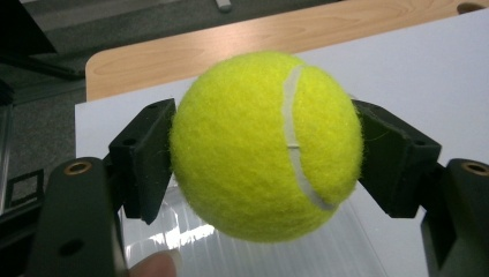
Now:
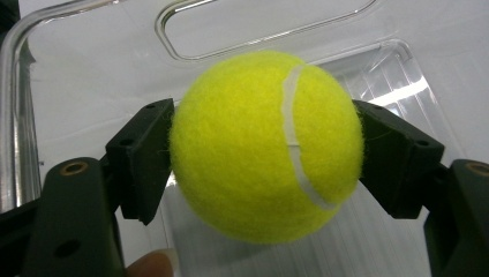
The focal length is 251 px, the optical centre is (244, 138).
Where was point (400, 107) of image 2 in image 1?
hidden
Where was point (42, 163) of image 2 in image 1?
hidden
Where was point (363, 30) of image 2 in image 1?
hidden
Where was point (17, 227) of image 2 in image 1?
on the gripper
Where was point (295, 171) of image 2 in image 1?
moved
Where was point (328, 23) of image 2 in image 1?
hidden
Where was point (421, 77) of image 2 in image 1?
hidden
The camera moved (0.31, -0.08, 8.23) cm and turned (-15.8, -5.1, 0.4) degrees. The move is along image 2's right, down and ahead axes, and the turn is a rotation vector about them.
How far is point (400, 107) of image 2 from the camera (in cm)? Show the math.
In image 1: hidden, so can't triangulate
Depth by eye ≈ 12.7 cm
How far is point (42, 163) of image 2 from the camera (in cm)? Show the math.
In image 1: hidden, so can't triangulate
Depth by eye ≈ 14.8 cm
